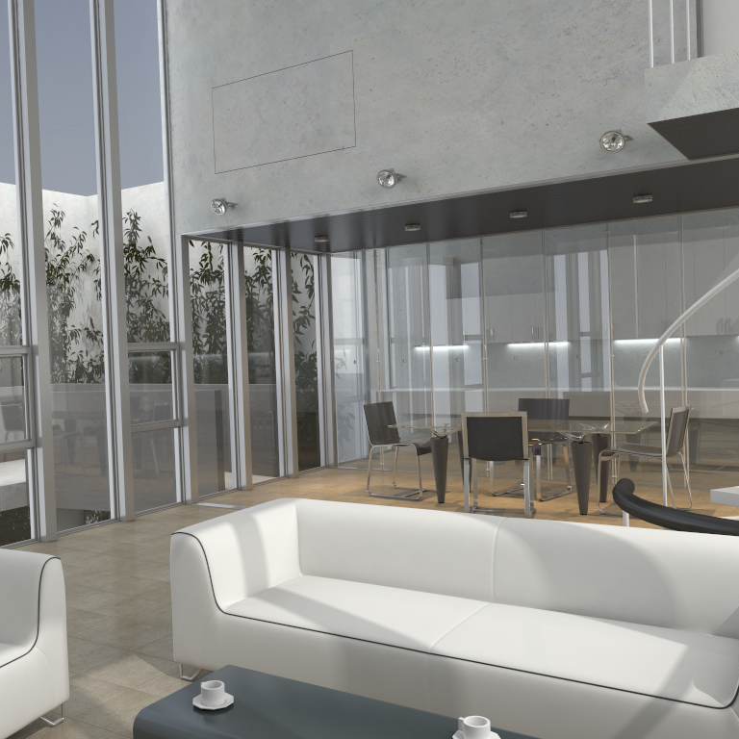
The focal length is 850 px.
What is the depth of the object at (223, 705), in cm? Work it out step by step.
Endpoints: (192, 702), (234, 701)
Real size: about 13.4 cm
Size in the image = sqrt((234 - 192)^2 + (702 - 701)^2) = 42 px
Depth = focal length * real size / size in the image = 850 * 13.4 / 42 = 271.2 cm
